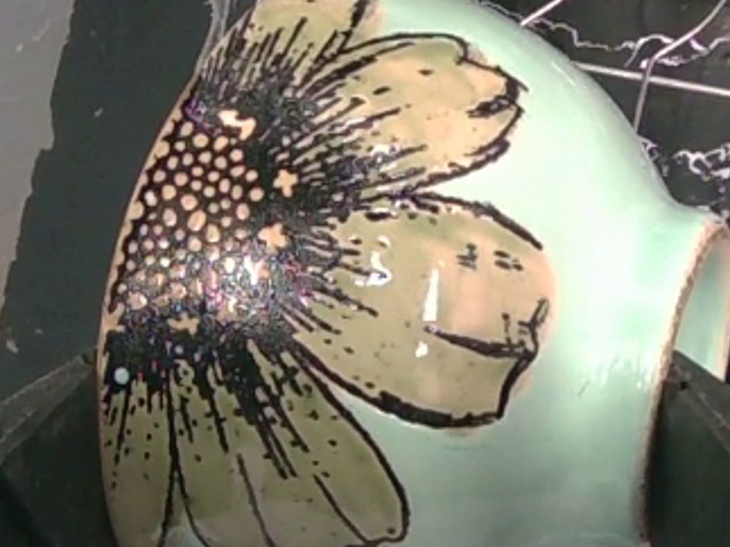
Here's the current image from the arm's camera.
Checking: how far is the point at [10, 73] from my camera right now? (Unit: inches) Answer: roughly 13.8 inches
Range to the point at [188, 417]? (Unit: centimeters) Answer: roughly 12.1 centimeters
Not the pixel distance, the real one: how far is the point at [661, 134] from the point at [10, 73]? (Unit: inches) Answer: roughly 8.8 inches
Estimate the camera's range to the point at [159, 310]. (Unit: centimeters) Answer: roughly 12.2 centimeters
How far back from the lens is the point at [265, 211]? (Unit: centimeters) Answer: roughly 12.1 centimeters
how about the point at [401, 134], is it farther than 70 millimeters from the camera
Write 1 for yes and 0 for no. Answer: 1
